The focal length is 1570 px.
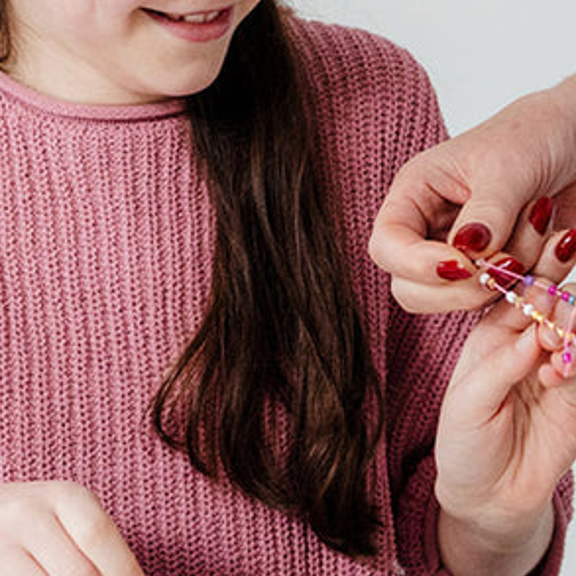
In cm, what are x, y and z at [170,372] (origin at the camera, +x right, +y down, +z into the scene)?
(-8, 6, 109)

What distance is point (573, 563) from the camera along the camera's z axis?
6.30 feet

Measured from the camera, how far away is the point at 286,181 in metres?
1.11

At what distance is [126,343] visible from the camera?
110 centimetres

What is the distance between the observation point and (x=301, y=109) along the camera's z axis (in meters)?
1.12

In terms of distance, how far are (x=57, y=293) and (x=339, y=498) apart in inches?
9.4

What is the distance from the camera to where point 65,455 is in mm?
1081

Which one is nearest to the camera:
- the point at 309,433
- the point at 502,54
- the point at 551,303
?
the point at 551,303

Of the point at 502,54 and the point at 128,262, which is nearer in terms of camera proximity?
the point at 128,262

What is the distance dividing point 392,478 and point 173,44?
14.2 inches

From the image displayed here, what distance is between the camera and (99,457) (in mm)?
1084

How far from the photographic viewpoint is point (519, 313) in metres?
0.90

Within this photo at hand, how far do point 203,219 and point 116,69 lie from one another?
0.13 metres

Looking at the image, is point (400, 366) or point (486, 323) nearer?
point (486, 323)

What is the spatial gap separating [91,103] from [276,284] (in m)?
0.19

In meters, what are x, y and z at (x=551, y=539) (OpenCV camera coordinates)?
(0.18, 0.17, 1.10)

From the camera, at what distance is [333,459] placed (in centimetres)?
107

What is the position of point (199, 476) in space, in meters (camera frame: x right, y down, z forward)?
(-0.06, 0.13, 1.08)

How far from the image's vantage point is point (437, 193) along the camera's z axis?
0.93 meters

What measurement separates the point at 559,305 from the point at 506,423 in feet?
0.34

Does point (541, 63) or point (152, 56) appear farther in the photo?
point (541, 63)

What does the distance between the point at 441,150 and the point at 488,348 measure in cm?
12

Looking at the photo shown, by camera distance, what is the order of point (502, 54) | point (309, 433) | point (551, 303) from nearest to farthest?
point (551, 303) → point (309, 433) → point (502, 54)
